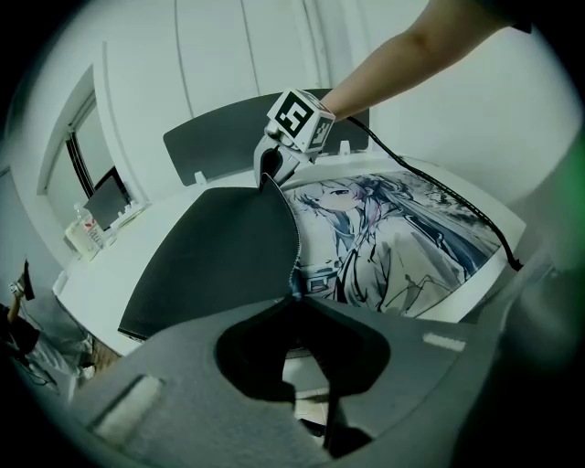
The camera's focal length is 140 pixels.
### Give me the depth of pixel 207,260.
14 cm

### Give me the depth of pixel 288,257.
14 cm

### Give me the depth of pixel 262,196.
24 cm

### Give me the depth of pixel 374,178.
28 cm

### Give me the depth of pixel 216,183.
47 cm

### Give me the depth of pixel 277,208.
21 cm

### Measure pixel 327,161 to pixel 216,183, straight line.
42 cm

